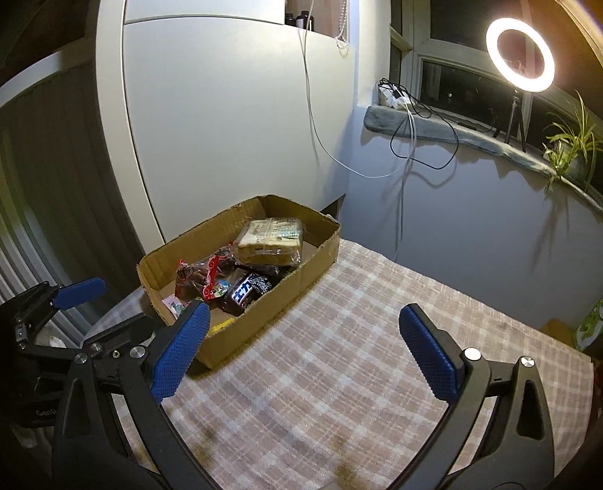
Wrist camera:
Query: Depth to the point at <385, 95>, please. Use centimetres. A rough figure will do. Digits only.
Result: 66
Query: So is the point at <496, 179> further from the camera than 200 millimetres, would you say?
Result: Yes
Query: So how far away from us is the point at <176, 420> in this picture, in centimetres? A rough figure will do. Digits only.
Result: 16
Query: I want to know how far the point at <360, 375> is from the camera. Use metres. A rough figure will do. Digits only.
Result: 0.22
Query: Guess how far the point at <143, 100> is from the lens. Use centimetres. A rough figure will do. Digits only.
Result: 21
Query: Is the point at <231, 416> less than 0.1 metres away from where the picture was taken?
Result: No
